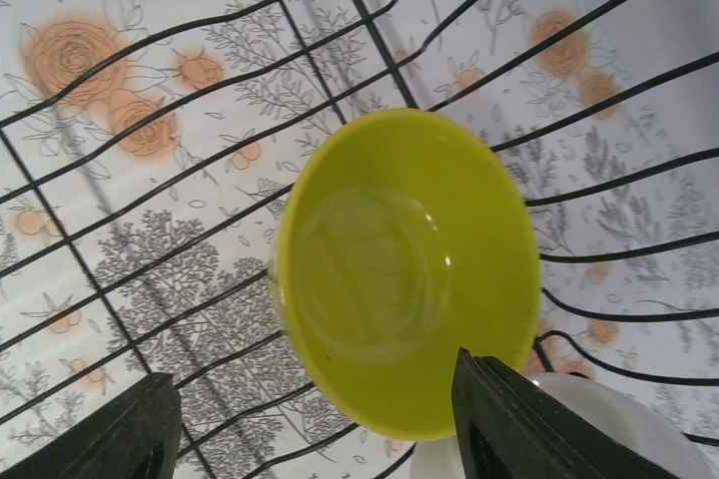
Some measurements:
> Would the hand remain short of the yellow-green bowl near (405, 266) following a 200 mm forward move along its axis?
No
> How far should the hand move laterally to line up with the yellow-green bowl? Roughly is fine.
The arm's lateral step to align the jaws with the yellow-green bowl is 46 mm right.
